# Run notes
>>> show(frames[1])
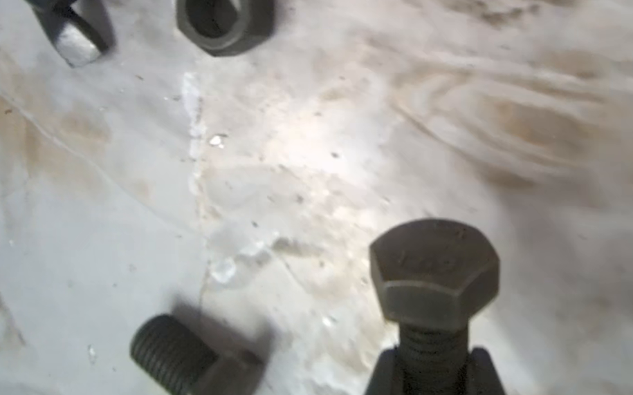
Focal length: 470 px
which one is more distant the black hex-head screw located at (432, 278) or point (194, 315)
Point (194, 315) sits farther back.
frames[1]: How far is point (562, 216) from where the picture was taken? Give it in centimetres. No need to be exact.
Roughly 11 centimetres.
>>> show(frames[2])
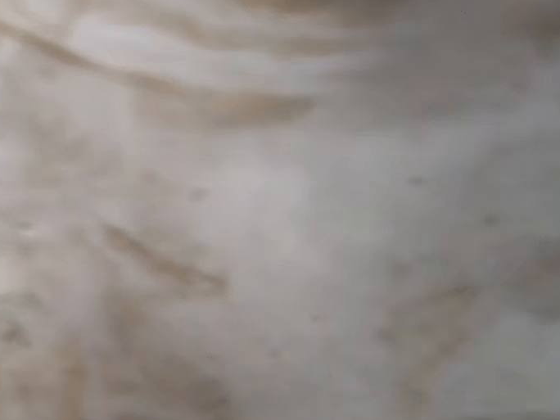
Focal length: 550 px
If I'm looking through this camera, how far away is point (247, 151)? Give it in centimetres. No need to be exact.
7 centimetres.
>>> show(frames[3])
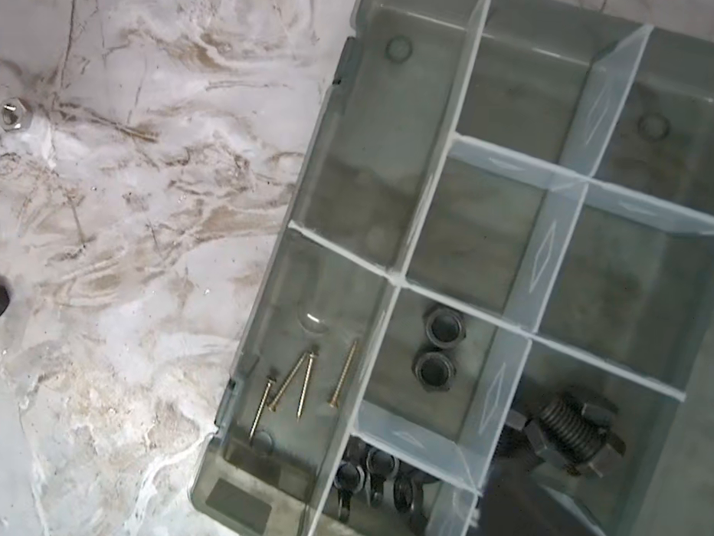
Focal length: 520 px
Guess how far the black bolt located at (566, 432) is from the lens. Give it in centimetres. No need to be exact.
30 centimetres from the camera.
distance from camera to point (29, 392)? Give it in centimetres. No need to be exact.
33 centimetres.
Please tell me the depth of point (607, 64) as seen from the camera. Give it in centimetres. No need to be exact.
Roughly 30 centimetres.
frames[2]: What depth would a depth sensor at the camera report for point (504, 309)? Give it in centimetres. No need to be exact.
I'd estimate 9 centimetres.
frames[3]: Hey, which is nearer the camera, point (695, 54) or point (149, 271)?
Point (695, 54) is closer to the camera.
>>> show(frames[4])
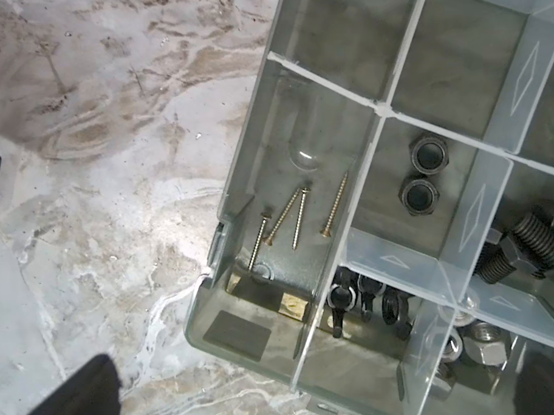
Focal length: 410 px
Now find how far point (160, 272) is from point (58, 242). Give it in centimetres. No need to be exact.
~7 centimetres
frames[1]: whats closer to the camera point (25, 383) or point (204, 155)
It looks like point (204, 155) is nearer.
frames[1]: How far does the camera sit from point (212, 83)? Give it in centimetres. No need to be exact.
Somewhere near 14 centimetres.
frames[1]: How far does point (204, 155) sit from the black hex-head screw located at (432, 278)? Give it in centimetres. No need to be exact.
Approximately 9 centimetres.
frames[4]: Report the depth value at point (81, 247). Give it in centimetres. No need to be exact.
About 30 centimetres.
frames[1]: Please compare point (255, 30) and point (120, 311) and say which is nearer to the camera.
Point (255, 30) is closer to the camera.
